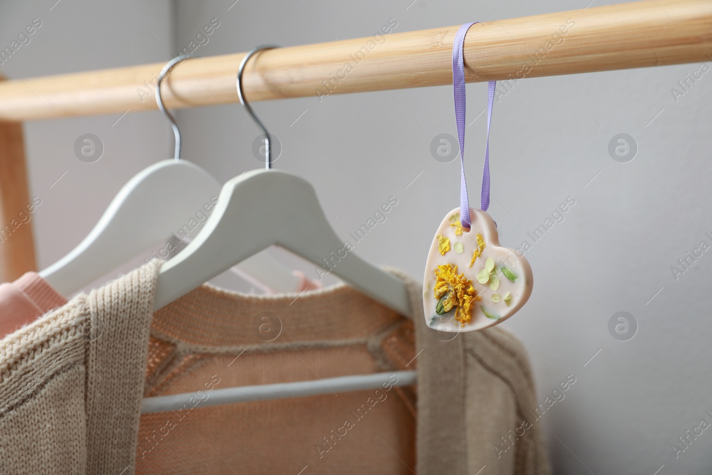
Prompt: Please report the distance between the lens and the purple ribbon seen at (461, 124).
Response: 18 in

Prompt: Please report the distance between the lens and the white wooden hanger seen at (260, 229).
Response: 20 in

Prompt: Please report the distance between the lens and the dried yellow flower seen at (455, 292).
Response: 18 in

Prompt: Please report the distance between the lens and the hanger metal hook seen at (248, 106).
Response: 22 in

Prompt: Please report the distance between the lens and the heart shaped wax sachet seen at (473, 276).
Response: 18 in

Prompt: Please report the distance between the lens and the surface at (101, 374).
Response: 18 in

